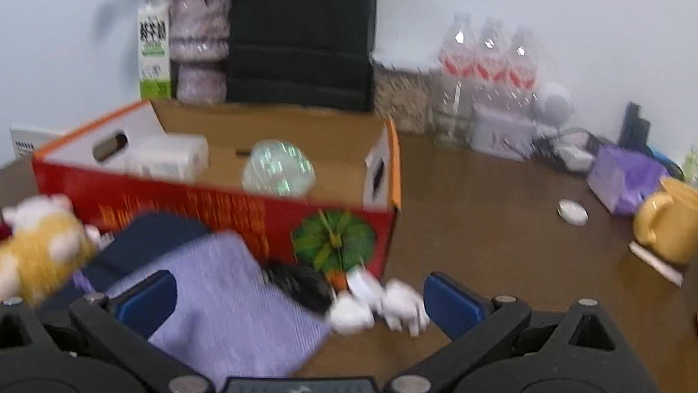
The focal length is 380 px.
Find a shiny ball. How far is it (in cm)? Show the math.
Pixel: (278, 167)
Edges: (245, 164), (314, 173)
Span in pixels = sqrt((314 - 245)**2 + (173 - 164)**2) = 70 px
Actual span ~ 6.6 cm
Distance = focal length * actual span / span in pixels = 380 * 6.6 / 70 = 35.8 cm
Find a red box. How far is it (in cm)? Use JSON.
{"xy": [218, 209], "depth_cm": 27.1}
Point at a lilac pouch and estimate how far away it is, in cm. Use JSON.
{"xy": [224, 305], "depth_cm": 20.7}
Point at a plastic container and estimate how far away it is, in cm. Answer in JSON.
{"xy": [172, 157], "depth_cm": 40.1}
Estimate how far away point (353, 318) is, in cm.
23.9
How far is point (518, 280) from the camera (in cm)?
28.5
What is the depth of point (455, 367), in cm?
6.1
